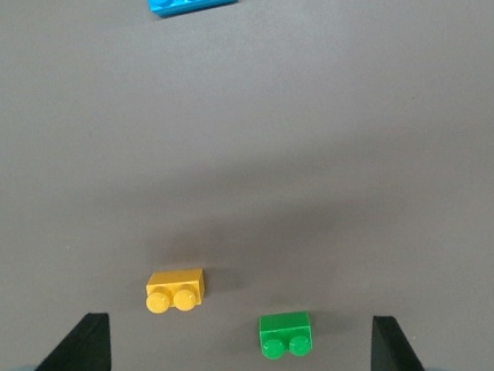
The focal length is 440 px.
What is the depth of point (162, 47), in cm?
51.3
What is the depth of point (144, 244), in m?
0.554
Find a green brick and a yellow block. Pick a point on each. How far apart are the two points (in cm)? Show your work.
Green brick: pixel (284, 332), depth: about 54.1 cm
Yellow block: pixel (172, 289), depth: about 52.0 cm
Gap across the image: about 14.5 cm
Depth gap = 54.1 - 52.0 = 2.1 cm
Straight-line distance = sqrt(gap across the image^2 + depth gap^2) = sqrt(14.5^2 + 2.1^2) = 14.7 cm
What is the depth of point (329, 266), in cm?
56.8
